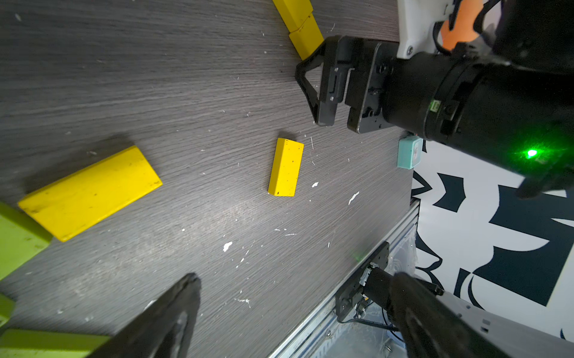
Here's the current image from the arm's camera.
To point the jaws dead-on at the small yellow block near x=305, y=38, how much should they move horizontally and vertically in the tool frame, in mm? Right 14 mm, then up 111 mm
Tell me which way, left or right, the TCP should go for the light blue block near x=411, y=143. Right
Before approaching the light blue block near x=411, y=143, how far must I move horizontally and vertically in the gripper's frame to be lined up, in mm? Right 255 mm, then down 54 mm
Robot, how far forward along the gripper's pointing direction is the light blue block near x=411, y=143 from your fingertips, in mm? 346 mm
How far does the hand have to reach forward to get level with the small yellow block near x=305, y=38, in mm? 183 mm
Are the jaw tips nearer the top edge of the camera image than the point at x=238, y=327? Yes
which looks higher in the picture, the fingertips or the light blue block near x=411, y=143 The light blue block near x=411, y=143
